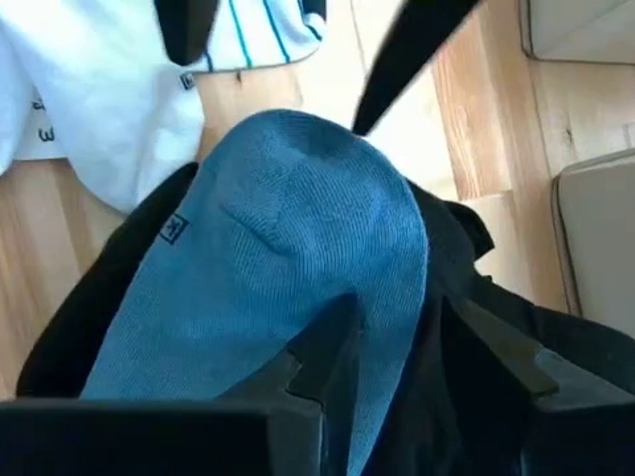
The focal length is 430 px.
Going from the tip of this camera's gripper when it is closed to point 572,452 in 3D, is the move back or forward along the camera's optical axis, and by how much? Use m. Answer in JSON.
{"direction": "back", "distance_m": 0.058}

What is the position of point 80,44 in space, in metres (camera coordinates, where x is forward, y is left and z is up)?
(0.195, 0.103, 0.084)

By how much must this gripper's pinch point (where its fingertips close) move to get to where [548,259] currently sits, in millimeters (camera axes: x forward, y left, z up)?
(183, -144, 4)

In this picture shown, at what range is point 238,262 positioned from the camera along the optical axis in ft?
0.345

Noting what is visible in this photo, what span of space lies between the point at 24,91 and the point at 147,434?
0.213 m

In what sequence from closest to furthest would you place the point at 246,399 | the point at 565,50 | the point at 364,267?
the point at 246,399 < the point at 364,267 < the point at 565,50

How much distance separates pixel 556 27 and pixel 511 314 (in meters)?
0.224

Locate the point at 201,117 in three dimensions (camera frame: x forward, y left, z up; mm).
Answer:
(232, 60, 64)

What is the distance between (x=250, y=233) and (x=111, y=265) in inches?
2.24

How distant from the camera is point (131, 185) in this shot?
21.1 centimetres

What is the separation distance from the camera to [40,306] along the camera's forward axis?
21.8 centimetres

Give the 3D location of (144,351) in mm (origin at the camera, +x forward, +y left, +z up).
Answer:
(116, 45, -30)

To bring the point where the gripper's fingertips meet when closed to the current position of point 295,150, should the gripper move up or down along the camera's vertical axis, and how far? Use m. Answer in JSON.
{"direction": "up", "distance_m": 0.040}

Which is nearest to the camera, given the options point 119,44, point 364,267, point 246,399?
point 246,399

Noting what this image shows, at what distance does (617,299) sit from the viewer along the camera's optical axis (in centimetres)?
26.1

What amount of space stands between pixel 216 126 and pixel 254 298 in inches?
6.25

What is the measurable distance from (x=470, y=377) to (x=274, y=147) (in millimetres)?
67

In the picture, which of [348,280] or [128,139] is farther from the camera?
[128,139]

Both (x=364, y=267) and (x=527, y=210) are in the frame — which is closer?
(x=364, y=267)

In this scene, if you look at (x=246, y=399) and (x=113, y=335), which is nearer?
(x=246, y=399)

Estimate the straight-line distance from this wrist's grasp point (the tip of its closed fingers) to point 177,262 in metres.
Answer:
0.058

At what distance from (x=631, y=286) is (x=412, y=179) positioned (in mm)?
153

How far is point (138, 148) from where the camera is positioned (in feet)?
0.688

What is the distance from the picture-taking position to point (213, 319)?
0.360 feet

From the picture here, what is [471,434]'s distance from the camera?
8.2 cm

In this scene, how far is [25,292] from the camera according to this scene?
0.216m

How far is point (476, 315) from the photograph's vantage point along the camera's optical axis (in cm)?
8.7
